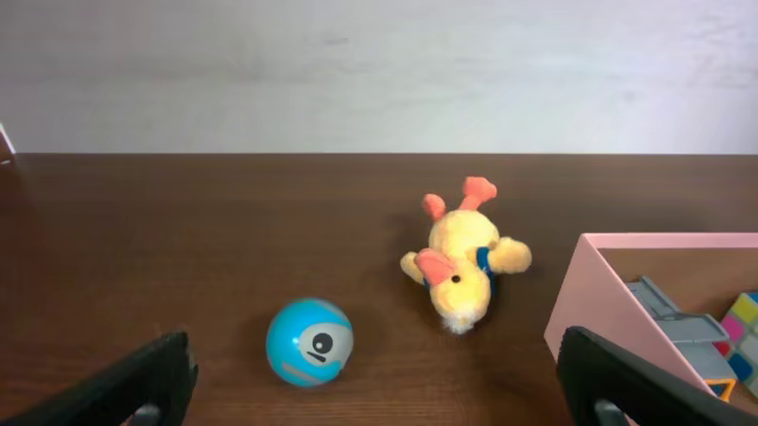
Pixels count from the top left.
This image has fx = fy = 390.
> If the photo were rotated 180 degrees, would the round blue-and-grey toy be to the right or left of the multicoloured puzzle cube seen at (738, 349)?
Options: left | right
right
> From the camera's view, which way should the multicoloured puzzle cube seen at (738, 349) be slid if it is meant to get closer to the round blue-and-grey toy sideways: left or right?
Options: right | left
left
